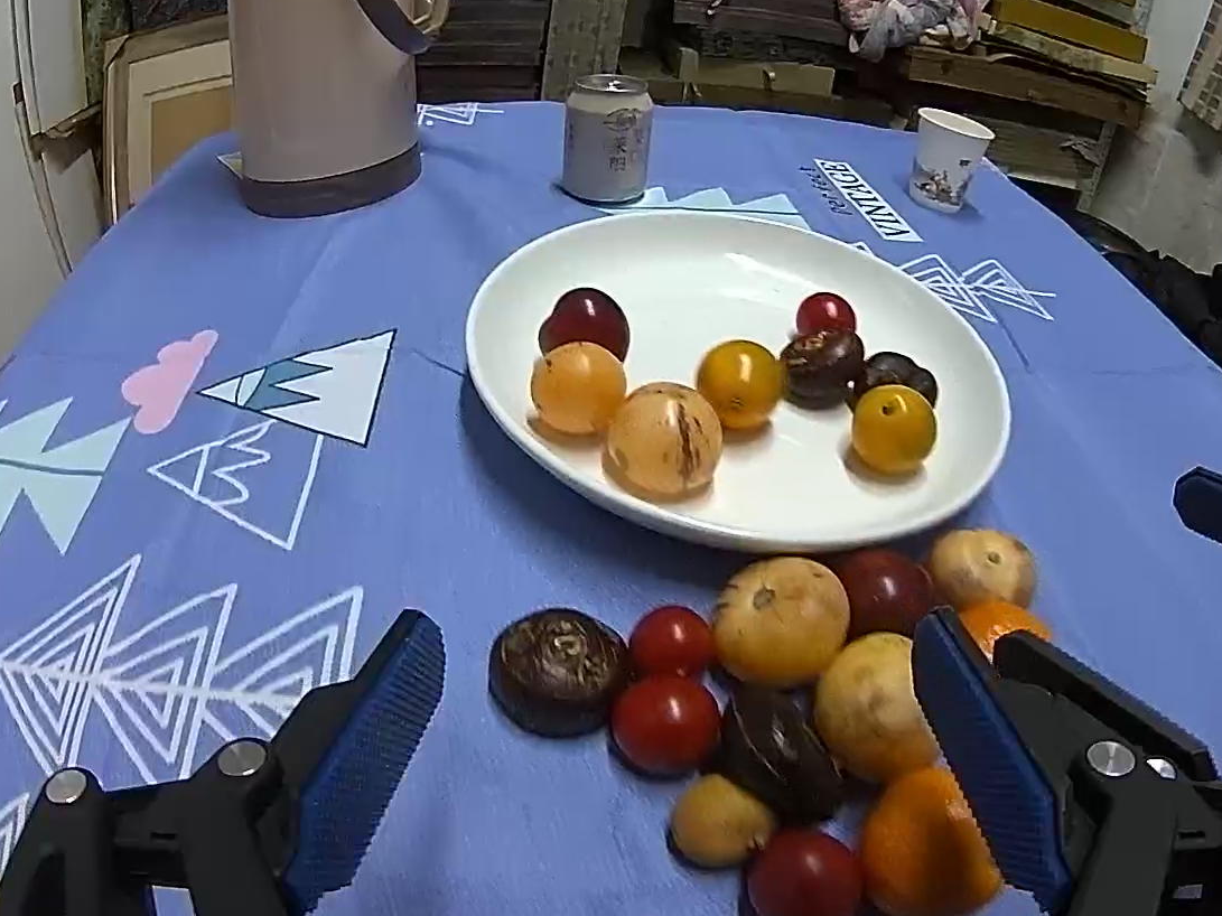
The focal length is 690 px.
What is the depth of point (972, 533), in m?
0.247
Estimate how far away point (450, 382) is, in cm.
32.2
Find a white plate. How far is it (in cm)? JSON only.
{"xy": [698, 279], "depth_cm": 40.1}
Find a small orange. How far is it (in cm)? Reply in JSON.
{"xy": [929, 866], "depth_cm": 14.1}
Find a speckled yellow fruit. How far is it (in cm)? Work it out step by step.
Location: (779, 613)
Opposite edges: (714, 615), (847, 628)
Apparent size = √((847 − 714)² + (628 − 615)²) = 134 px
True size ≈ 4.2 cm
Distance from the camera = focal length × true size ÷ apparent size = 690 × 4.2 ÷ 134 = 21.6 cm
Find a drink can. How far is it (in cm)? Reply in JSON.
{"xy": [605, 108], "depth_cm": 44.8}
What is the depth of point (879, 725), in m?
0.174
